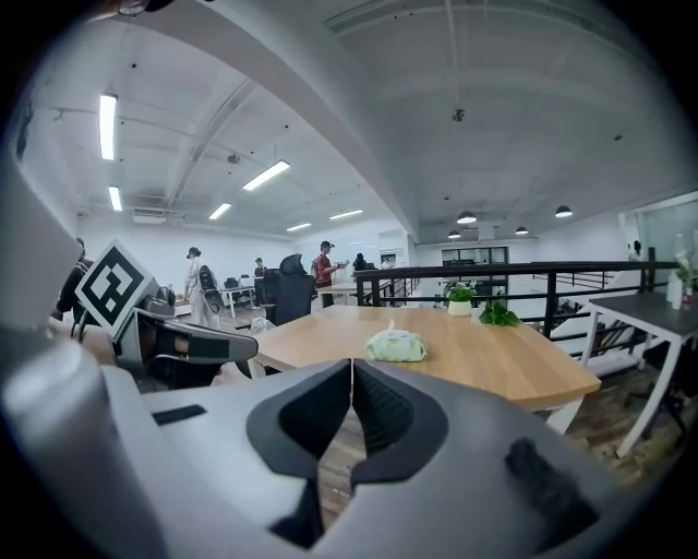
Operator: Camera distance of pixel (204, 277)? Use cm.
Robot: 161.7 cm
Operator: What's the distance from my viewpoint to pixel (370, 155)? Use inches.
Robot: 59.6 in
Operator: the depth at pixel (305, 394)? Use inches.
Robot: 2.4 in
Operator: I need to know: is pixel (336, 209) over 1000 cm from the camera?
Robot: No
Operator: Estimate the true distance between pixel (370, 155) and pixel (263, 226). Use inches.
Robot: 220.4 in
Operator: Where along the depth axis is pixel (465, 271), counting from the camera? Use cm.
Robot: 99.7 cm
